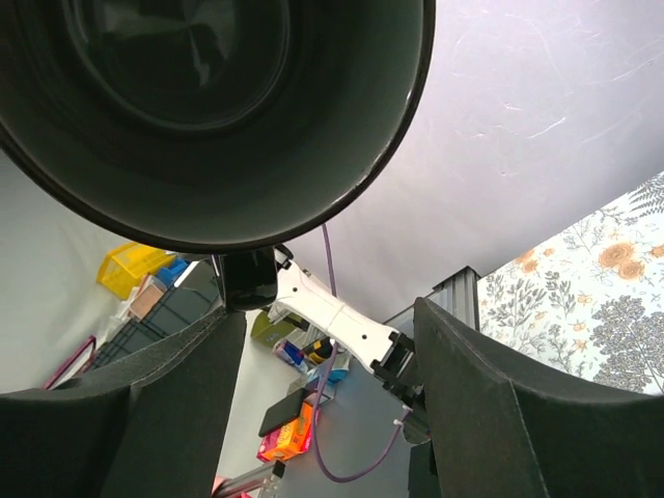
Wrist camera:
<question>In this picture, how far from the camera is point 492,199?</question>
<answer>about 73.1 cm</answer>
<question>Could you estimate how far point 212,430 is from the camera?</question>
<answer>about 10.8 cm</answer>
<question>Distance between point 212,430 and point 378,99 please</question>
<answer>about 9.9 cm</answer>
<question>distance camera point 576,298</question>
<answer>about 55.9 cm</answer>
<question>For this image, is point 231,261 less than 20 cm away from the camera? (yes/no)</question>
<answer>yes</answer>
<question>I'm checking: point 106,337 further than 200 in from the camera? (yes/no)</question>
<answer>no</answer>
